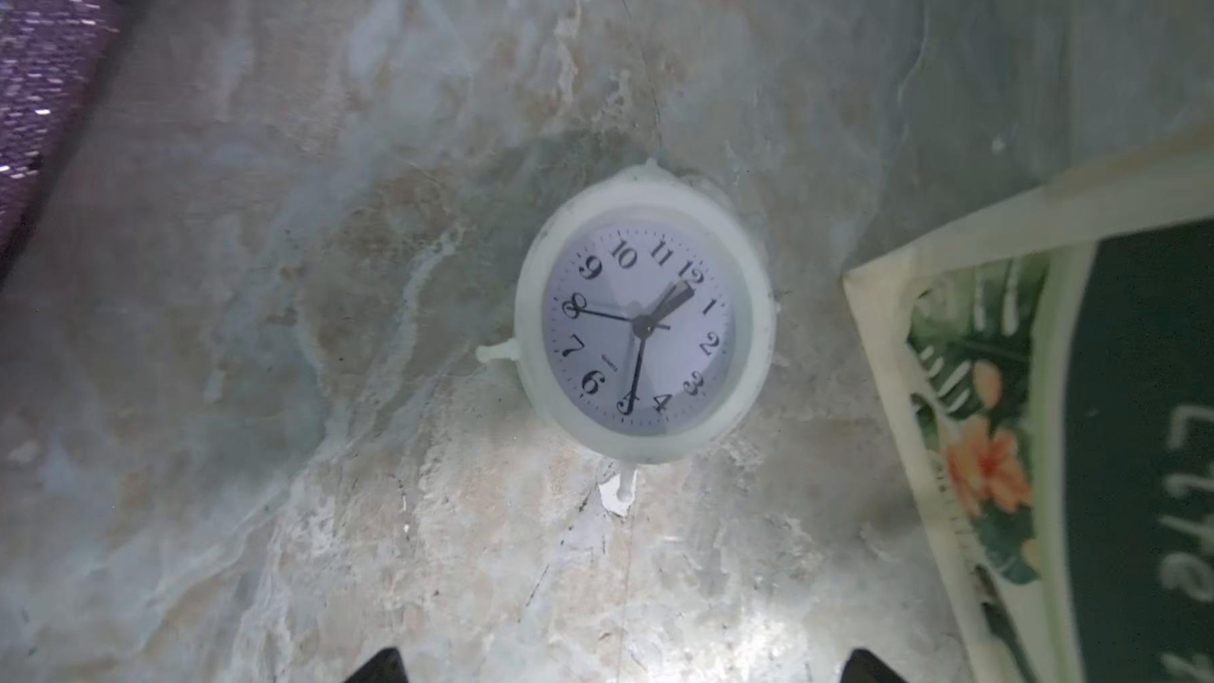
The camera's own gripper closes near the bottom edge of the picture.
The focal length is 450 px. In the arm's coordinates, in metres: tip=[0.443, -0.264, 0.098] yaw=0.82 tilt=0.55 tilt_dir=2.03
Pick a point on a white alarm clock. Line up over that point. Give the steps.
White alarm clock: at (643, 324)
Going straight down, the gripper lands at: (578, 554)
Error right in the image: about 0.018 m
Error up in the image: about 0.079 m
Image right, in the arm's axes = (cos(yaw), sin(yaw)) = (cos(0.82), sin(0.82)) = (0.682, 0.731)
Image up, in the arm's axes = (-sin(yaw), cos(yaw)) = (-0.731, 0.682)
Move = error right * image right + error up * image up = 0.018 * (0.682, 0.731) + 0.079 * (-0.731, 0.682) = (-0.045, 0.067) m
New position = tip + move = (0.443, -0.264) + (-0.045, 0.067) = (0.398, -0.197) m
Length of the move = sqrt((-0.045)^2 + 0.067^2) = 0.081 m
Lined up already (within 0.02 m)? 0.081 >= 0.02, so no
